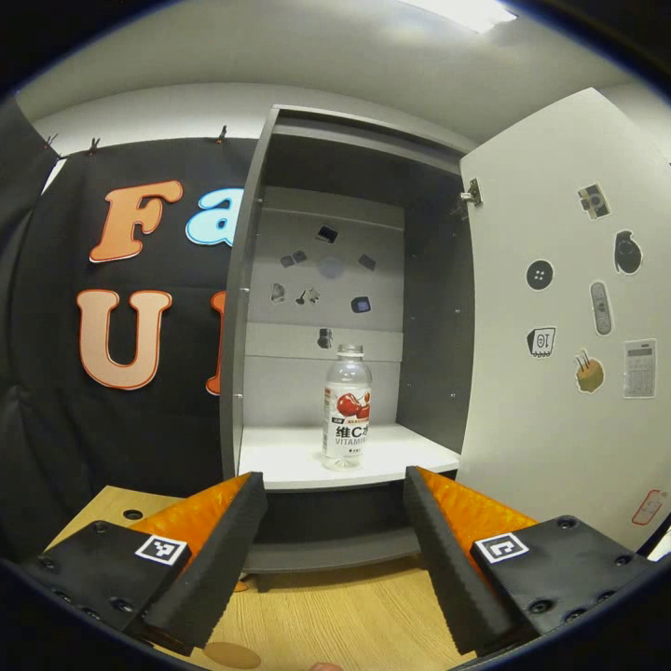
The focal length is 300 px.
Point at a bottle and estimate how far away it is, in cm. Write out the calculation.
Position in the image: (349, 376)
Edges: (324, 406), (369, 408)
Size in pixels = √((369 - 324)² + (408 - 406)²) = 45 px
Actual size ≈ 5.9 cm
Distance from the camera = focal length · actual size / size in pixels = 300 · 5.9 / 45 = 39.3 cm
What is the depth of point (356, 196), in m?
0.638
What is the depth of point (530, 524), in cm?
7.2
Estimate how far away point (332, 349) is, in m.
0.637
